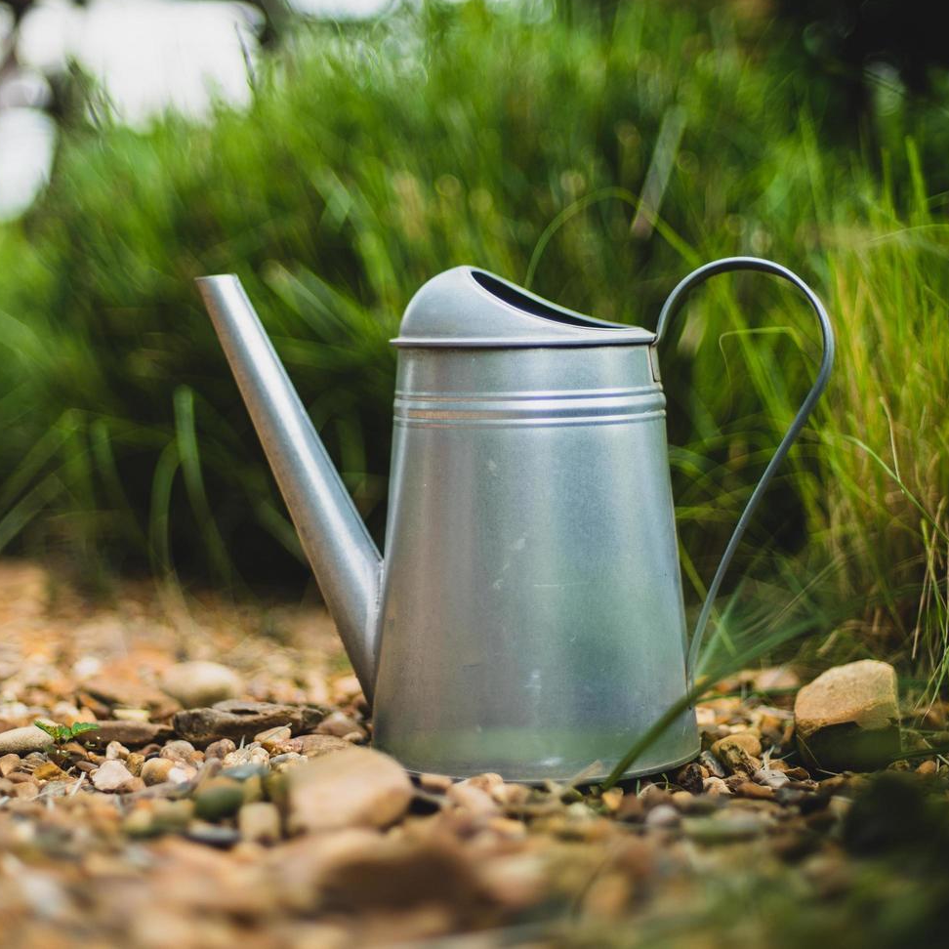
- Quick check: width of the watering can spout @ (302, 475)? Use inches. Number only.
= 1.0
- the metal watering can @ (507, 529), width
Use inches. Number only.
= 9.1
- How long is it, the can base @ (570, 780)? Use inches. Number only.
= 5.3
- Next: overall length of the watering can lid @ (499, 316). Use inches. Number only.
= 4.2
